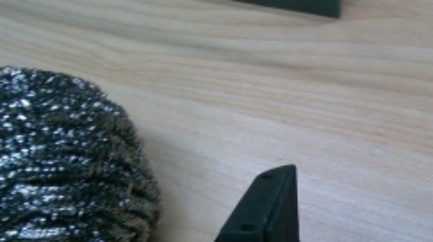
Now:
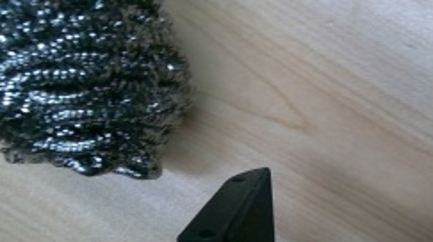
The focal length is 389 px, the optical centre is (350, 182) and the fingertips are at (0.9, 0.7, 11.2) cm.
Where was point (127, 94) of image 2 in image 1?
[103, 191]
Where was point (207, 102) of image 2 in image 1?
[171, 232]
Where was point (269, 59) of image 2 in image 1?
[230, 190]
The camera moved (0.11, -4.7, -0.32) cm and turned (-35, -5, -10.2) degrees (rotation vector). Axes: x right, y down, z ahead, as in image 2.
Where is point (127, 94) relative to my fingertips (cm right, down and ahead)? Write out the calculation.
Same point in image 1: (103, 191)
Lens distortion: small
With the camera's turn undone = (103, 191) rotated by (35, 5, 10.2) degrees = (124, -123)
Shift in y = -123 − 94 = -217 px
Pixels from centre = -123 − 182 = -305 px
Depth = (focal length × move down − pixels from centre × move ahead) / shift = (389 × (-4.7) − (-305) × (-0.32)) / (-217) = (-1828.3 − 97.6) / (-217) = -1925.9 / (-217) = 8.9 cm
Right of the camera = (x − centre x) × depth / focal length = (127 − 350) × 8.9 / 389 = -5.1 cm
Down from the camera = (y − centre y) × depth / focal length = (94 − 182) × 8.9 / 389 = -2.0 cm
From the fingertips = (right, down, depth) − fingertips = (-5.1, -2.0, 8.9) − (0.9, 0.7, 11.2) = (-6.0, -2.7, -2.3) cm
If I closed now, would that point be between the fingertips? no
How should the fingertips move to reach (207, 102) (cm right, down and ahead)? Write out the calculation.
Same point in image 1: (171, 232)
Lens distortion: small
With the camera's turn undone = (171, 232) rotated by (35, 5, 10.2) degrees = (206, -54)
Shift in y = -54 − 102 = -156 px
Pixels from centre = -54 − 182 = -236 px
Depth = (focal length × move down − pixels from centre × move ahead) / shift = (389 × (-4.7) − (-236) × (-0.32)) / (-156) = (-1828.3 − 75.52) / (-156) = -1903.82 / (-156) = 12.2 cm
Right of the camera = (x − centre x) × depth / focal length = (207 − 350) × 12.2 / 389 = -4.5 cm
Down from the camera = (y − centre y) × depth / focal length = (102 − 182) × 12.2 / 389 = -2.5 cm
From the fingertips = (right, down, depth) − fingertips = (-4.5, -2.5, 12.2) − (0.9, 0.7, 11.2) = (-5.4, -3.2, 1.0) cm
If I closed now, would that point be between the fingertips? no
